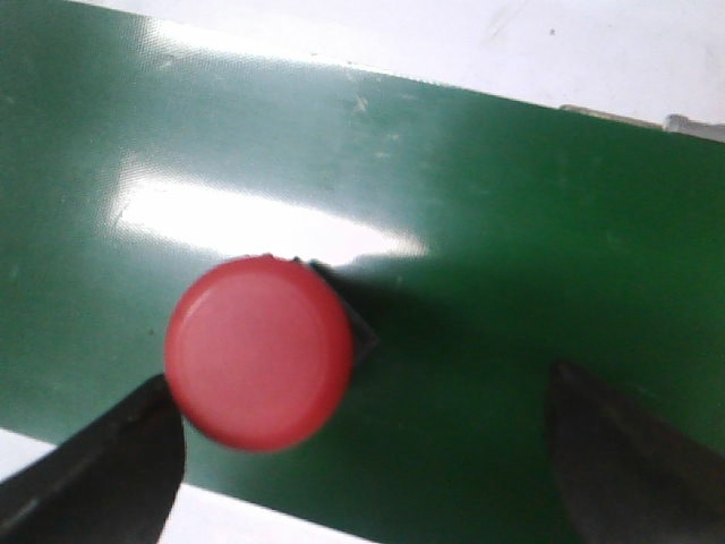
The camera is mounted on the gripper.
**Question:** I need to line up with the red-capped button. How far sideways? A rough figure will do.
**Answer:** Should be 19 millimetres to the left.

